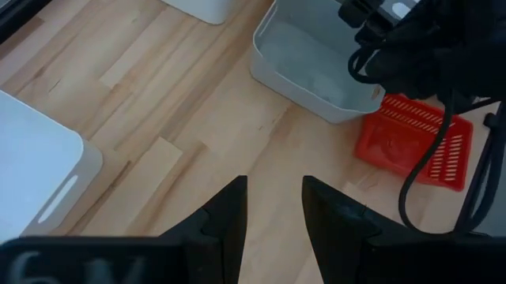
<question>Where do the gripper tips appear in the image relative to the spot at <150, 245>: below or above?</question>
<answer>Above.</answer>
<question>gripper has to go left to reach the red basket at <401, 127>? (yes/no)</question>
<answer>No.</answer>
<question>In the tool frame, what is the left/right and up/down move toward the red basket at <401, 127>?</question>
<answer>Right: 240 mm, down: 66 mm.</answer>
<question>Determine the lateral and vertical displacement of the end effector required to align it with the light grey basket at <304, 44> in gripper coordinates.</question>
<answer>Right: 74 mm, up: 67 mm.</answer>
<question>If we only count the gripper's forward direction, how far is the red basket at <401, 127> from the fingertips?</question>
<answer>325 mm.</answer>
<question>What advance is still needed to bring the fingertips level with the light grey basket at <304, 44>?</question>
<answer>374 mm.</answer>
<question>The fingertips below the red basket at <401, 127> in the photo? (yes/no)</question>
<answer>Yes.</answer>
